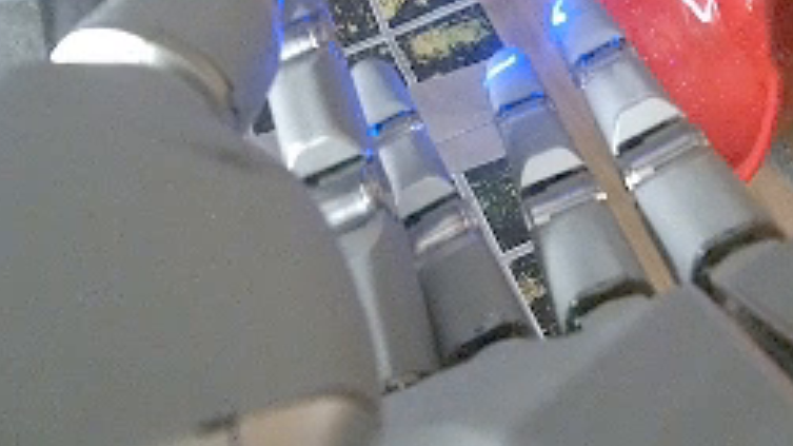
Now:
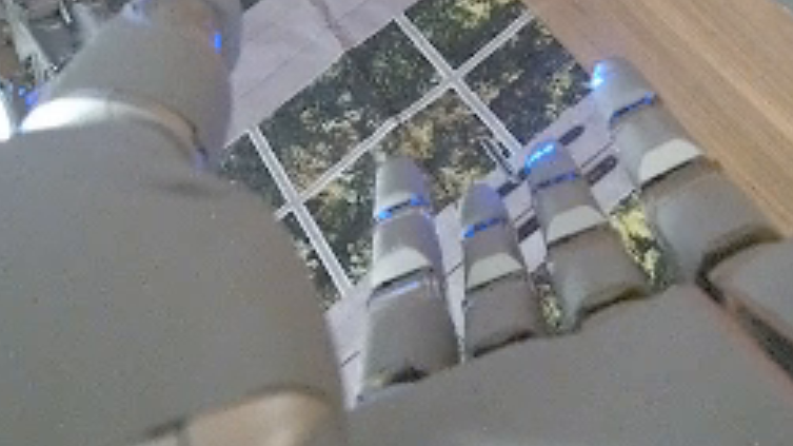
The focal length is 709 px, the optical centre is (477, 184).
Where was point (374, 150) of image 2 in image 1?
hidden
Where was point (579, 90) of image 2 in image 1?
hidden
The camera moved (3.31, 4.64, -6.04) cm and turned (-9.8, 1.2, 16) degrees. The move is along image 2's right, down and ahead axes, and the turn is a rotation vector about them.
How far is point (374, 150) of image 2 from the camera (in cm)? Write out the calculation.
In image 1: hidden, so can't triangulate
Depth by eye ≈ 70.6 cm
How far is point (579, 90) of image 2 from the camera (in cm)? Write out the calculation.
In image 1: hidden, so can't triangulate
Depth by eye ≈ 67.6 cm
